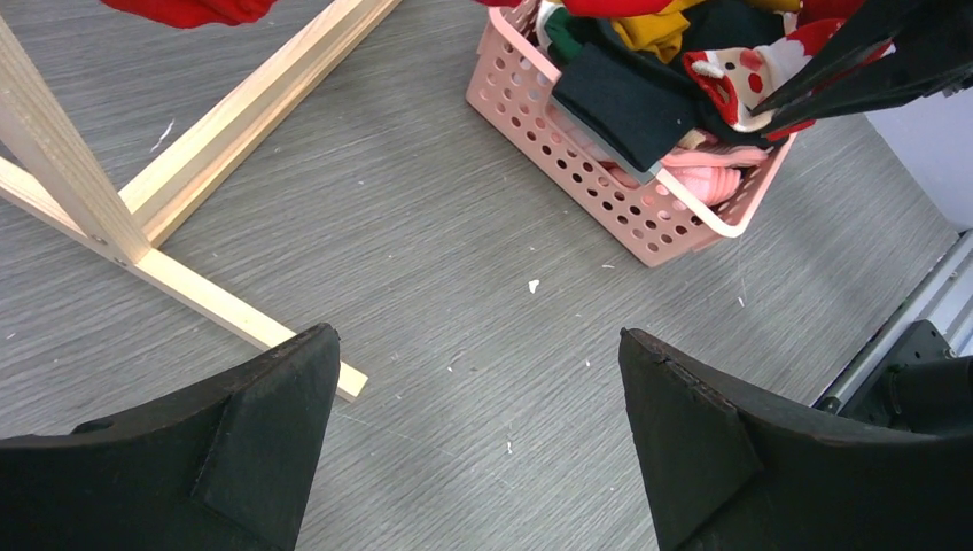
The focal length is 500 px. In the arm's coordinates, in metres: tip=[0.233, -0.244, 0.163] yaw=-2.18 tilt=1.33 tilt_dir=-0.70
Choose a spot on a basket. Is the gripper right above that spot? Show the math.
Basket: pixel (597, 189)
Spot straight below the gripper: (389, 416)
Offset right in the picture ≈ 0.124 m
Offset up in the picture ≈ 0.156 m
Picture right, in the arm's axes = (cos(yaw), sin(yaw)) = (cos(-2.18), sin(-2.18)) = (-0.572, -0.820)
Picture up, in the arm's axes = (-sin(yaw), cos(yaw)) = (0.820, -0.572)
Move = offset right * picture right + offset up * picture up = 0.124 * (-0.572, -0.820) + 0.156 * (0.820, -0.572) = (0.057, -0.191) m
New position = tip + move = (0.233, -0.244) + (0.057, -0.191) = (0.290, -0.435) m
Length of the move = sqrt(0.057^2 + (-0.191)^2) = 0.199 m
Lined up (within 0.02 m)? 0.199 >= 0.02, so no
